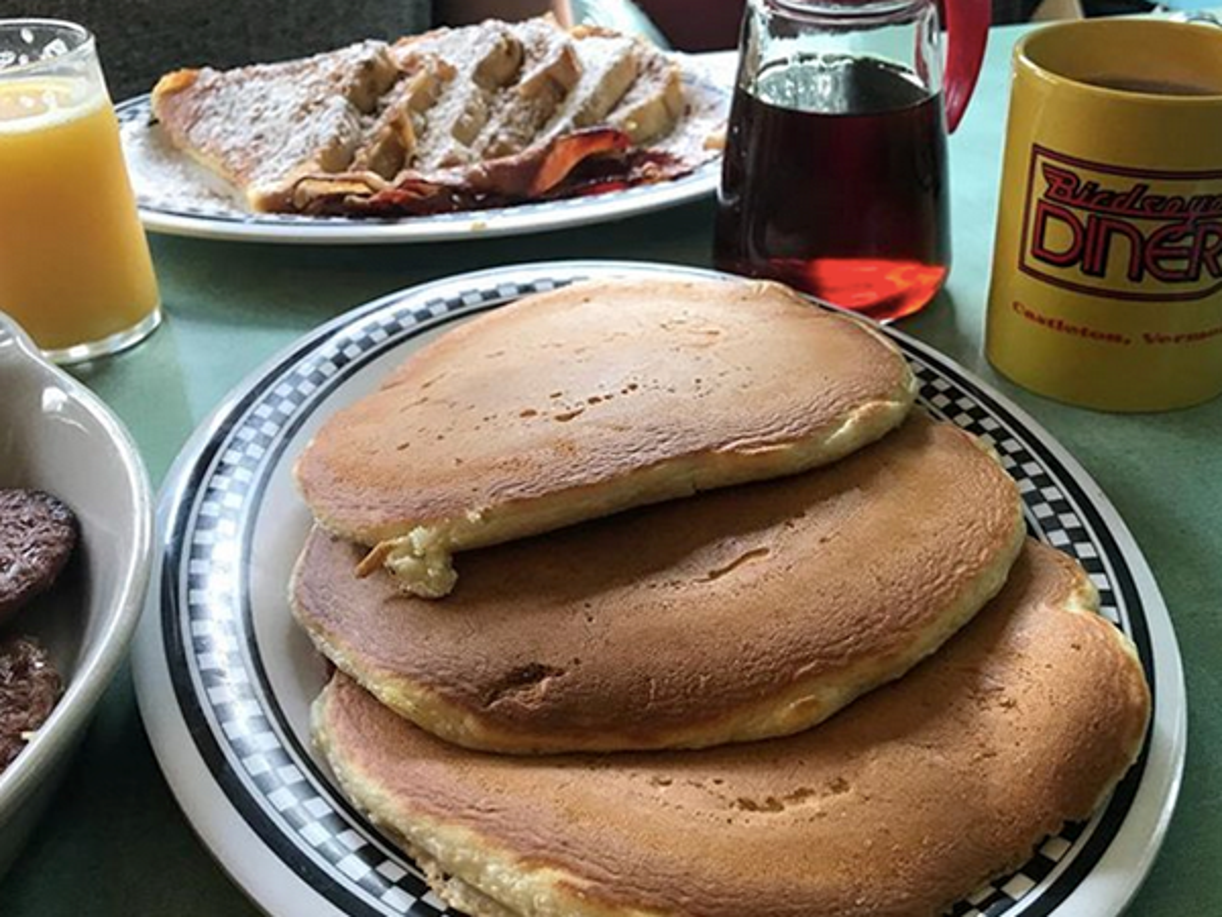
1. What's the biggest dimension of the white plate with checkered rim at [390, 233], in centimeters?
about 23.8 cm
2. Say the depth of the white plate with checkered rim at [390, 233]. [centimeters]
about 82.4 cm
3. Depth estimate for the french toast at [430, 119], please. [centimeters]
about 94.0 cm
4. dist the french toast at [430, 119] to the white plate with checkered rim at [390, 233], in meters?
about 0.134 m
